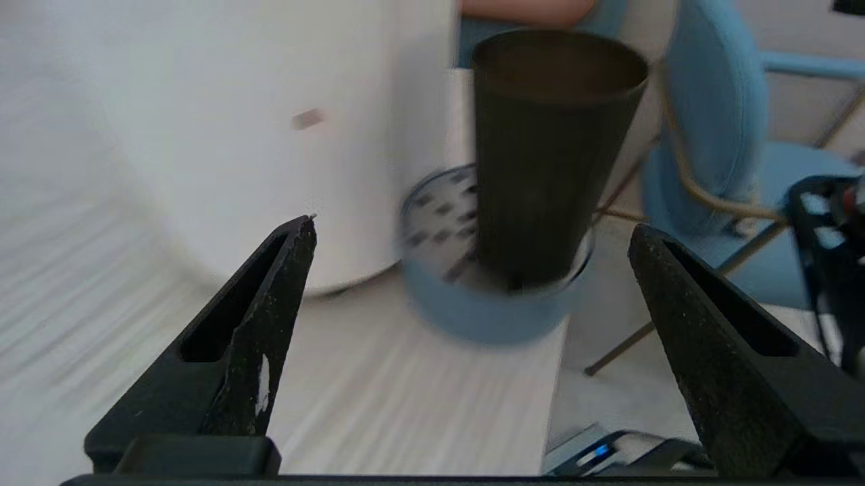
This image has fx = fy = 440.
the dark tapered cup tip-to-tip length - 13.2cm
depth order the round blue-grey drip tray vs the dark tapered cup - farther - the round blue-grey drip tray
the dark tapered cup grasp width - 6.6cm
